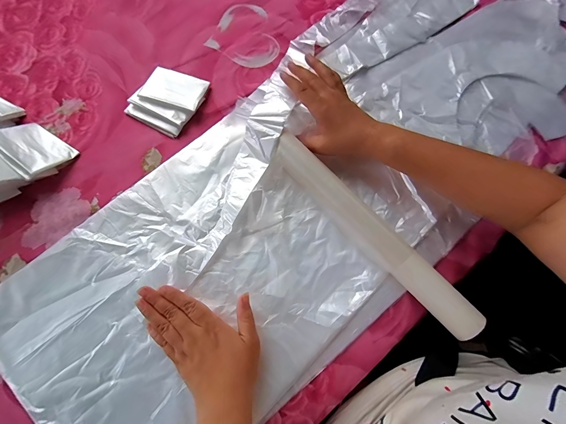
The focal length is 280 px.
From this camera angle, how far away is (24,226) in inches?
14.03

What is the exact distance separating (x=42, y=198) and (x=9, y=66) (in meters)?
0.225

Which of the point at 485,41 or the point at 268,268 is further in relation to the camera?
the point at 485,41

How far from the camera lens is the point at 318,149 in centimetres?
36.8

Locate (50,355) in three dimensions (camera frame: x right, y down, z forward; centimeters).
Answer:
(-25.3, 15.7, 30.8)

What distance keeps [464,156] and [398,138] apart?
0.074 metres

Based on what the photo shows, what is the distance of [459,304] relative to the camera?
0.319 meters

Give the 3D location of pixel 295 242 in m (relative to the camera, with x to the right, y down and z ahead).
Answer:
(0.016, 0.039, 0.362)

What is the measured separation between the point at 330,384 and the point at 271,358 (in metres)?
0.074

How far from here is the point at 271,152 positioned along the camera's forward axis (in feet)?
1.184

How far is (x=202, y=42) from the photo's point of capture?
45.6 centimetres

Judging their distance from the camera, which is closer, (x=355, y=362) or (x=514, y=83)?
(x=355, y=362)

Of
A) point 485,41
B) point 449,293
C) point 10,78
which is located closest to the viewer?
point 449,293

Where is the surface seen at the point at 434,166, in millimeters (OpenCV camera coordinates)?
(174, -52, 326)

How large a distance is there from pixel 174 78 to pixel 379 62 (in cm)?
31.8

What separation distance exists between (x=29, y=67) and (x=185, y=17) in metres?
0.245

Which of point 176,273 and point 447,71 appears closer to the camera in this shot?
point 176,273

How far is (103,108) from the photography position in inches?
16.27

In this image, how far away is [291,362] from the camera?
0.323 m

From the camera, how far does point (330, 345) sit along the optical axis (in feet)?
1.085

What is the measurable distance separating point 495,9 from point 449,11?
8.5 cm

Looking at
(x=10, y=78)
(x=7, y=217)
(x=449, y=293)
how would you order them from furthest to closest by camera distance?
(x=10, y=78) → (x=7, y=217) → (x=449, y=293)

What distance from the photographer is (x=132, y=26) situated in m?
0.457
